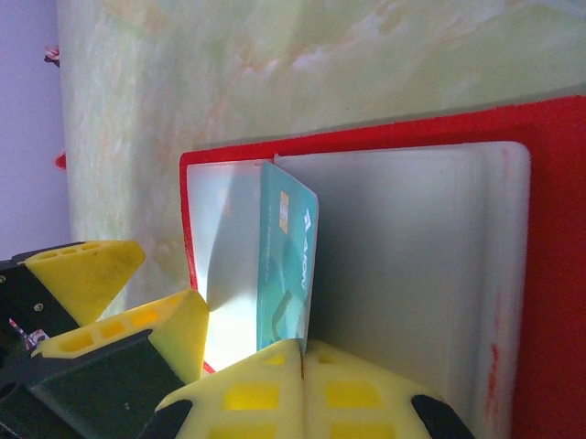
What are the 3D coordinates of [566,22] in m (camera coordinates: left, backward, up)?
(-0.046, -0.061, 0.034)

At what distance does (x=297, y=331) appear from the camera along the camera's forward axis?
10.0 cm

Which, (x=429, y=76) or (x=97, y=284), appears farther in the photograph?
(x=97, y=284)

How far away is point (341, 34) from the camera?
0.100 m

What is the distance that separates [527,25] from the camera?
6.5cm

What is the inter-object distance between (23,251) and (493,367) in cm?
67.4

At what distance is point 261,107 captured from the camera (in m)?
0.132

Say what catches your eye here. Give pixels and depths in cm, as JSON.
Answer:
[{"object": "teal card", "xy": [286, 265], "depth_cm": 11.0}, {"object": "open card holder", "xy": [412, 265], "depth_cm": 8.5}]

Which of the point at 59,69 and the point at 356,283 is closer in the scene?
the point at 356,283

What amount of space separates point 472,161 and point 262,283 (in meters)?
0.082

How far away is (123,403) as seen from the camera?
122 millimetres

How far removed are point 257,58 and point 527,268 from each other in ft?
0.365

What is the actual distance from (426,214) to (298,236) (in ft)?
0.117

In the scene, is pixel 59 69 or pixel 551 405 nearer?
pixel 551 405

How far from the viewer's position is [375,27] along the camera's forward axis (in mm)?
91

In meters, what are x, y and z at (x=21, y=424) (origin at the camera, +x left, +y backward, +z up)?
(0.083, -0.107, -0.062)

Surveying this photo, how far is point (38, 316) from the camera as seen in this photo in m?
0.208

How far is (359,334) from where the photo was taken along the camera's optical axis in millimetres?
98
